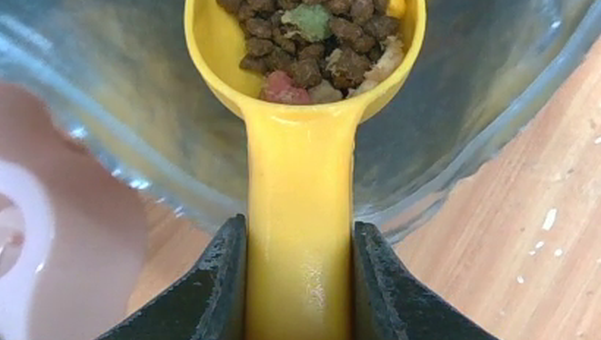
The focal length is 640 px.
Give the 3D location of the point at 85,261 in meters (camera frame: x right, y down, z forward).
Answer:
(-0.083, 0.035, 0.246)

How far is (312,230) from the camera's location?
0.416ft

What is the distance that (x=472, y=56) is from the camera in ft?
0.57

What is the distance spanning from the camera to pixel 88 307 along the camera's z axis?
25.0 cm

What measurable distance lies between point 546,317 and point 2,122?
23.3 cm

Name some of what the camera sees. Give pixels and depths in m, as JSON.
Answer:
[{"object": "yellow scoop", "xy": [301, 154], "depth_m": 0.131}, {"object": "bag", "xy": [44, 52], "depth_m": 0.135}]

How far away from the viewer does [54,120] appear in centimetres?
30.1

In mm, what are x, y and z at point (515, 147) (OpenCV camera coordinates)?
(88, -9, 257)

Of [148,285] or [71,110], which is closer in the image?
[71,110]

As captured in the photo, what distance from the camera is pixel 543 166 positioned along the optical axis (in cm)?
25.4

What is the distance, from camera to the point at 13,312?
0.754 feet

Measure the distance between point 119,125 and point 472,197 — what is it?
15.7 centimetres

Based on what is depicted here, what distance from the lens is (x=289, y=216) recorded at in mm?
128

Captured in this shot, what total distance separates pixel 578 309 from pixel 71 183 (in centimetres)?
20.5

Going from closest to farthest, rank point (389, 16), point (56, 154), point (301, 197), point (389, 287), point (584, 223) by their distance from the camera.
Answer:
1. point (389, 287)
2. point (301, 197)
3. point (389, 16)
4. point (584, 223)
5. point (56, 154)

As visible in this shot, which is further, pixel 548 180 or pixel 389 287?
pixel 548 180

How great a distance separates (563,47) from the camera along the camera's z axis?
0.14m

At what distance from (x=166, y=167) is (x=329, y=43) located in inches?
2.03
